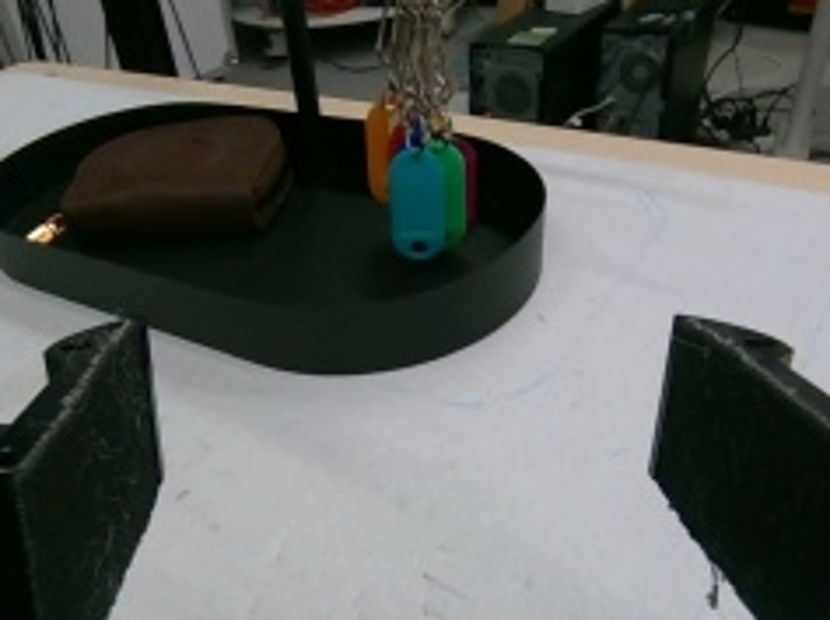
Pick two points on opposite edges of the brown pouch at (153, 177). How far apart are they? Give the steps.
Actual size ~ 11.0 cm
Edge pixels: (73, 182), (290, 171)
Size in the image = sqrt((290 - 73)**2 + (182 - 171)**2) = 217 px
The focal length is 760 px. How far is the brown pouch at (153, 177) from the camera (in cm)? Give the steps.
Depth = focal length * actual size / size in the image = 760 * 11.0 / 217 = 38.5 cm
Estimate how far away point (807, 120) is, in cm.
152.7
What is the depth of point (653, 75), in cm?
150.9
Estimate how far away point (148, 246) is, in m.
0.37
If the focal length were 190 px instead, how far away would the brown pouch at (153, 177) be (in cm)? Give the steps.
Depth = focal length * actual size / size in the image = 190 * 11.0 / 217 = 9.6 cm
